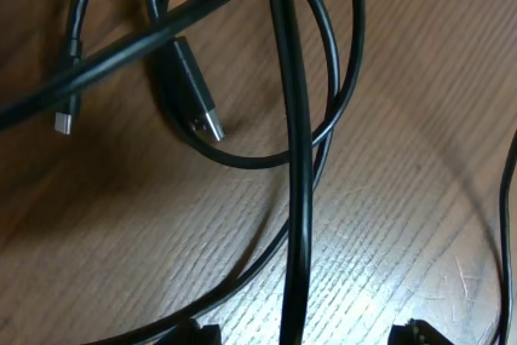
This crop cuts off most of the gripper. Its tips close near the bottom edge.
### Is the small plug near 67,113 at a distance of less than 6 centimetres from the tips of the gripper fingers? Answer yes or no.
No

